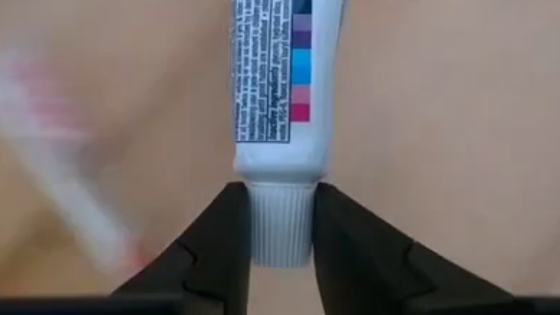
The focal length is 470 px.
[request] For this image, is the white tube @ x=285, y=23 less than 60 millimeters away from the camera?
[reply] No
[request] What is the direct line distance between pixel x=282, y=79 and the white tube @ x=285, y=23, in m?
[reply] 0.012
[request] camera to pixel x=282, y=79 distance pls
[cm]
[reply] 10.0
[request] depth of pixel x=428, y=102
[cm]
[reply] 15.5
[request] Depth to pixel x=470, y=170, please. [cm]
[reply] 15.6
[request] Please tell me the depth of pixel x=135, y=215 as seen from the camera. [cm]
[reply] 14.8
